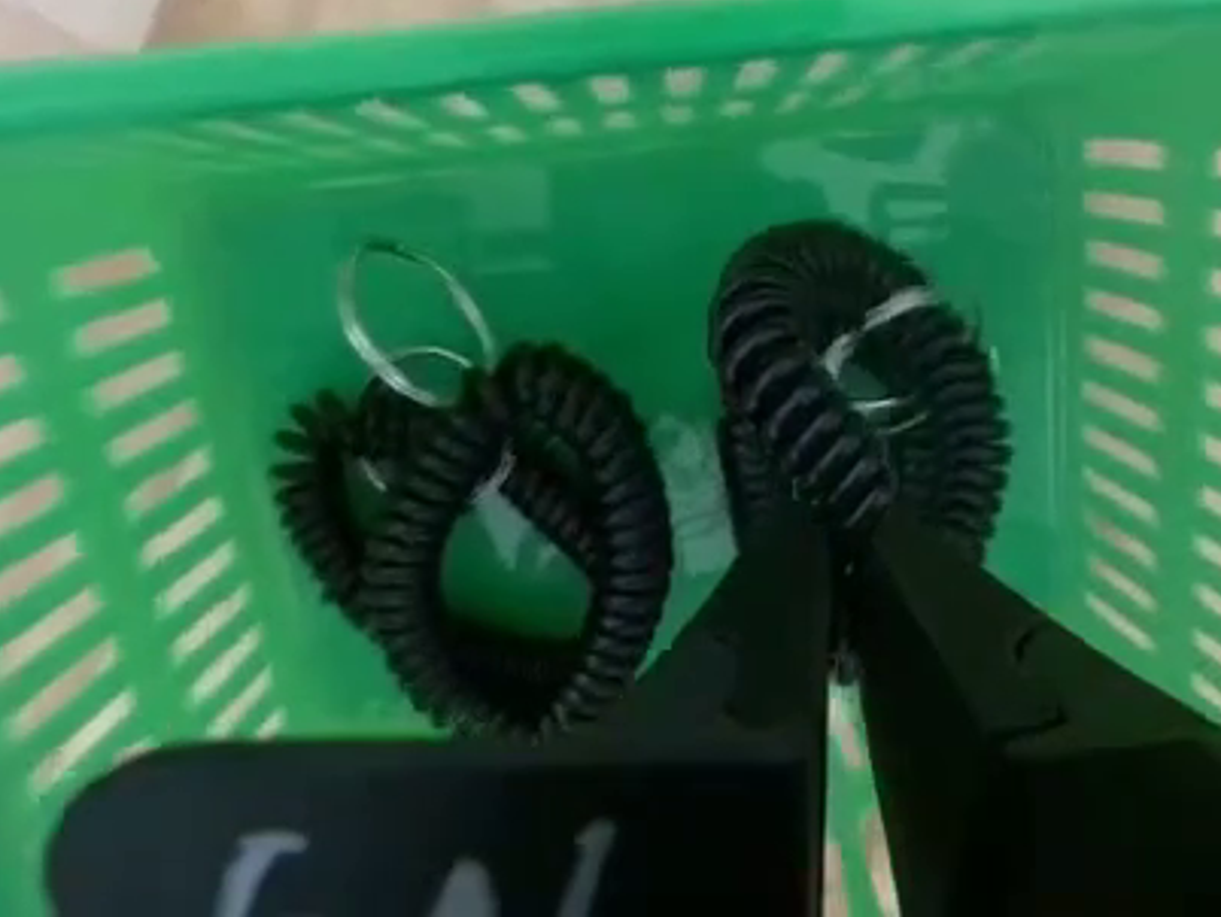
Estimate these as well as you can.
- I need the width of the black spring keychain at (539, 441). (in centimeters) A rough figure will do.
- 6 centimeters
- Could you estimate how far the green basket at (1140, 138) is from the camera, in centimeters? A rough figure will do.
- 12 centimeters
